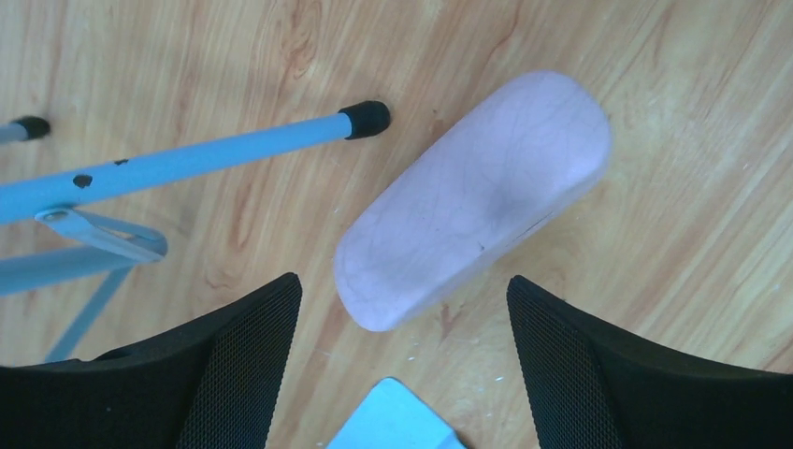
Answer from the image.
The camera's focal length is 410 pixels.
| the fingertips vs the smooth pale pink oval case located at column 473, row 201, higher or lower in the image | lower |
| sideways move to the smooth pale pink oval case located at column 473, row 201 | right by 3 centimeters |
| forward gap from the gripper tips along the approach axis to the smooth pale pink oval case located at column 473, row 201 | 4 centimeters |
